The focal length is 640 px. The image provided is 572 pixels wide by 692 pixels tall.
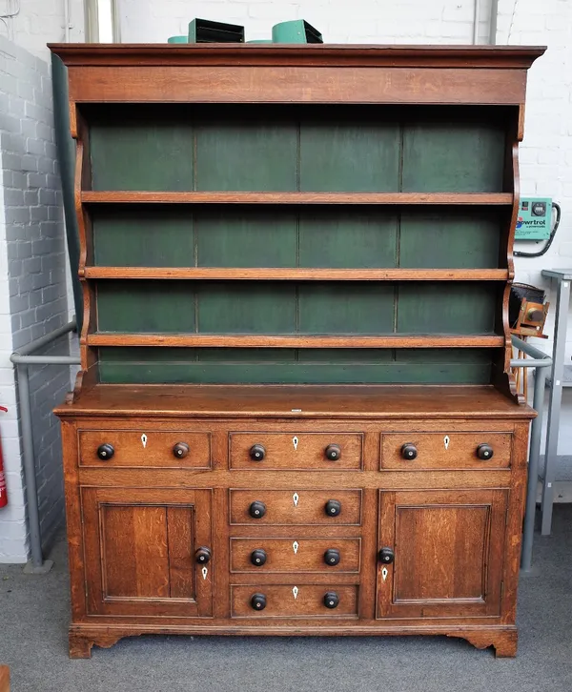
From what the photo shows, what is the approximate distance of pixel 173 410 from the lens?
7.16ft

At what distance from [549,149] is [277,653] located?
100 inches

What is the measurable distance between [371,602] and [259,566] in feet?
1.37

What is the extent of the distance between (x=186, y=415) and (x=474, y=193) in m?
1.31

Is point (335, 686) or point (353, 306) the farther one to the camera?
point (353, 306)

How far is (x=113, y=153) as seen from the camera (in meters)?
2.44

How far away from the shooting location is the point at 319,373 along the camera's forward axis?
2.57m

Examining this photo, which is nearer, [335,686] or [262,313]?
[335,686]

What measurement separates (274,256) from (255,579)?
3.96ft

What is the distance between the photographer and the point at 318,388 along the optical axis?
249 centimetres

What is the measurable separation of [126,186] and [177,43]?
548 millimetres

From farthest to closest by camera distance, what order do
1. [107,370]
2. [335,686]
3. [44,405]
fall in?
[44,405] > [107,370] > [335,686]

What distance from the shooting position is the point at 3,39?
260cm

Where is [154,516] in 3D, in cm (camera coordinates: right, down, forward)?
(-46, 59, 224)

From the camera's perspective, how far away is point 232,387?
2498mm

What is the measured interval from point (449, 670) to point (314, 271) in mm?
1482

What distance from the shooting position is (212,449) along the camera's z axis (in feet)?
7.23

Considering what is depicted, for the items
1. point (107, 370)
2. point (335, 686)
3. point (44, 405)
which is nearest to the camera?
point (335, 686)

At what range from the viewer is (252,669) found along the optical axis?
224 cm

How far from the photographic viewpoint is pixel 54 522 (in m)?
3.18

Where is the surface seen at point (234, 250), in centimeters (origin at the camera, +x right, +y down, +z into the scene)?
(-20, -38, 253)

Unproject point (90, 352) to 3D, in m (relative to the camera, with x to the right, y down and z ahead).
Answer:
(-0.74, 0.02, 2.44)
